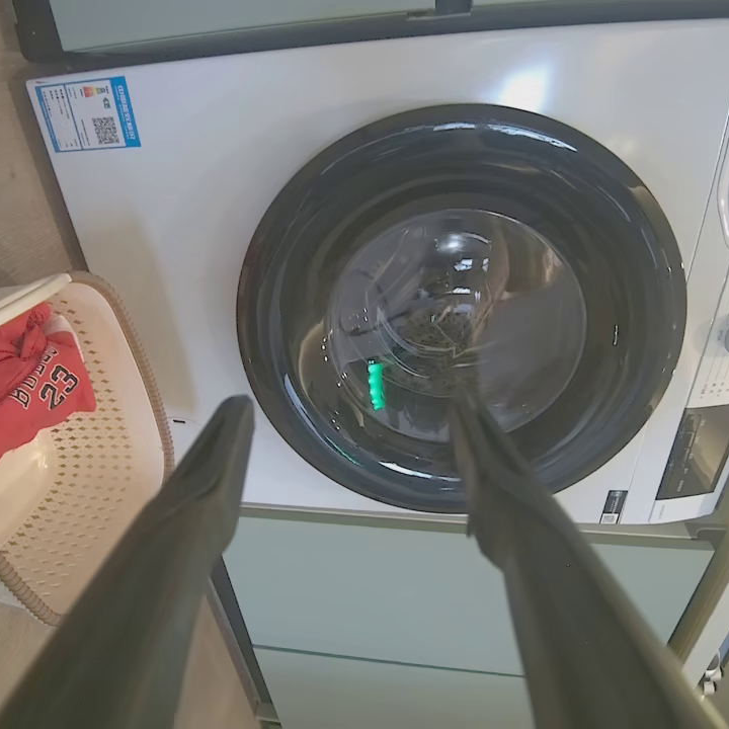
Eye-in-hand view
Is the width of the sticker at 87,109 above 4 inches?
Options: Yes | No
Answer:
No
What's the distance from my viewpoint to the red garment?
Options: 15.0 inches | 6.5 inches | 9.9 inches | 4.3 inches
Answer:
15.0 inches
